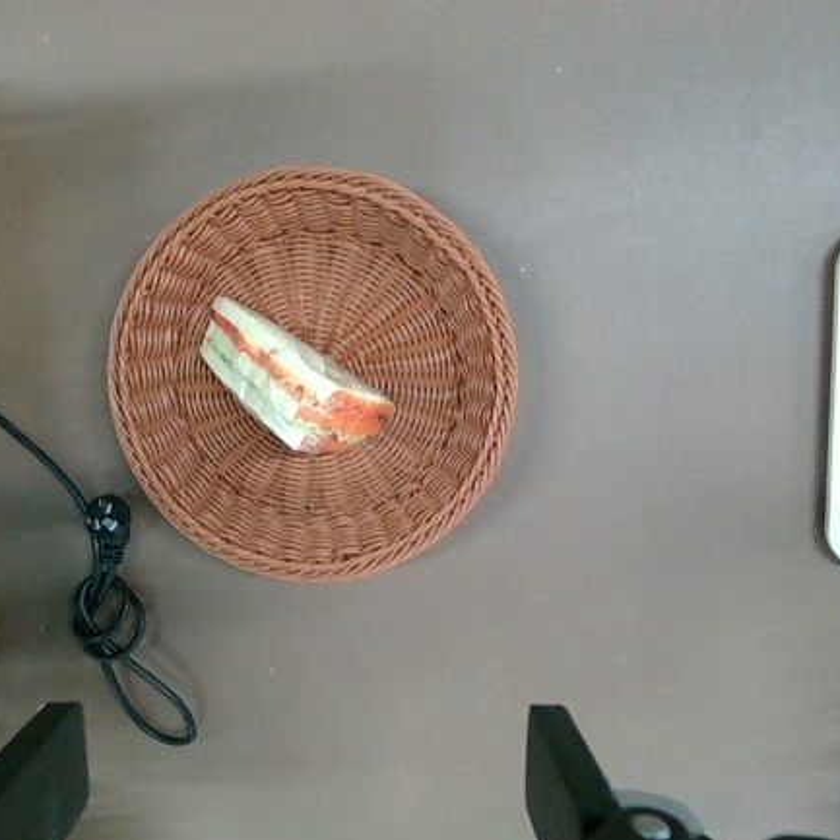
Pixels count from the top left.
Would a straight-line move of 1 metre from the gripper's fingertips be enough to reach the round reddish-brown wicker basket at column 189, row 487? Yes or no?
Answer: Yes
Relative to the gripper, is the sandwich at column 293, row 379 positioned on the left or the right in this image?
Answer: Left
